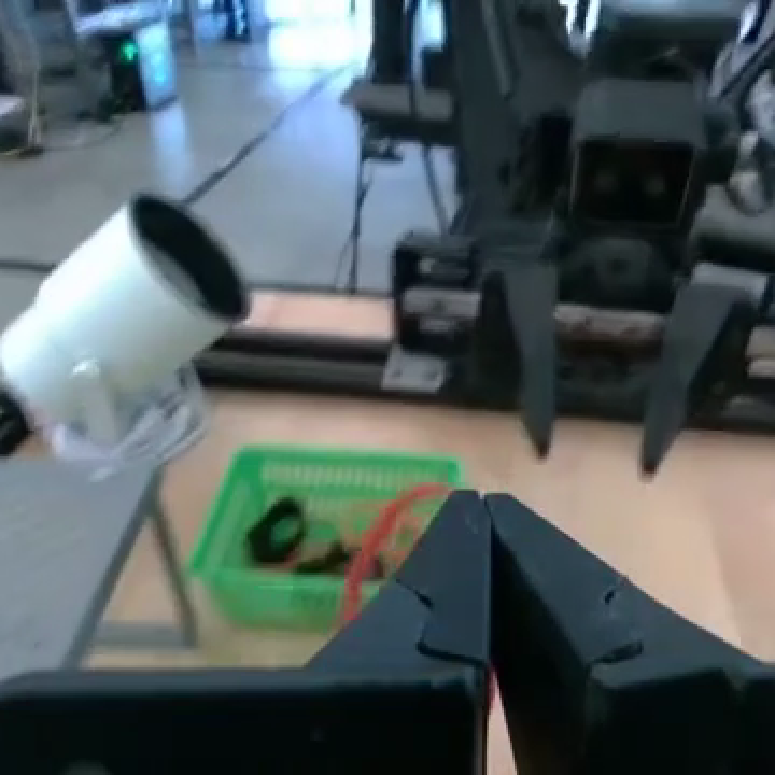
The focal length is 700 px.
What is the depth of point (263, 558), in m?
0.451
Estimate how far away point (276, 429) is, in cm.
57.3
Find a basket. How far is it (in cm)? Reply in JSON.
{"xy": [339, 481], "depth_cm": 47.4}
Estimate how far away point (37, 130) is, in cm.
391.4
